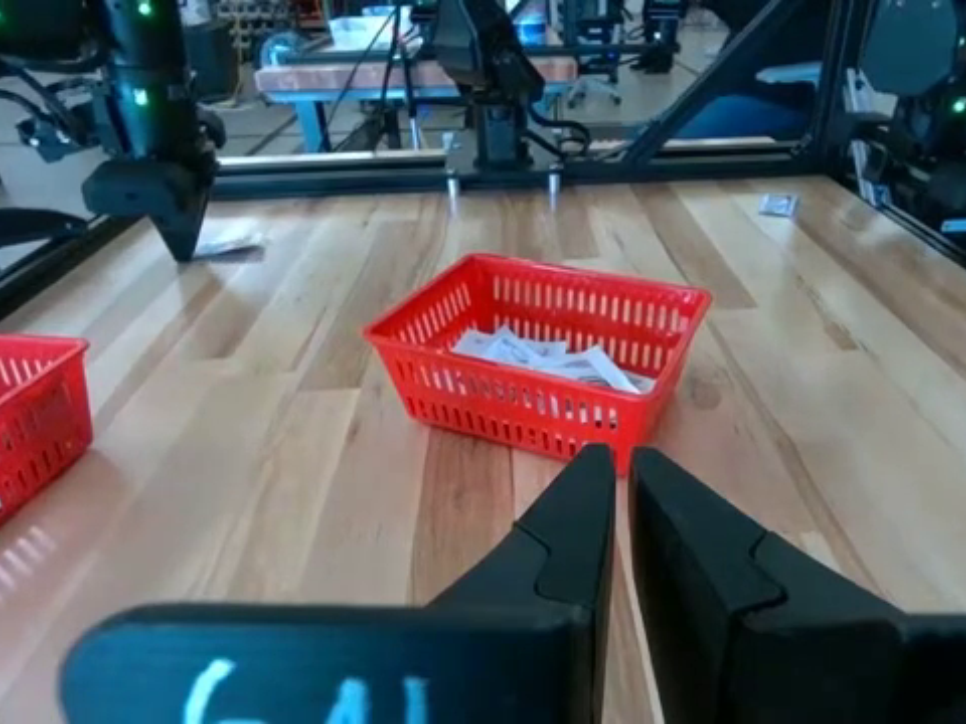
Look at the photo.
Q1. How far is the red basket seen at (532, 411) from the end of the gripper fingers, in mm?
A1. 197

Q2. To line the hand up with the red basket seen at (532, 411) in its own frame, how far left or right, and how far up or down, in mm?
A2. left by 29, down by 68

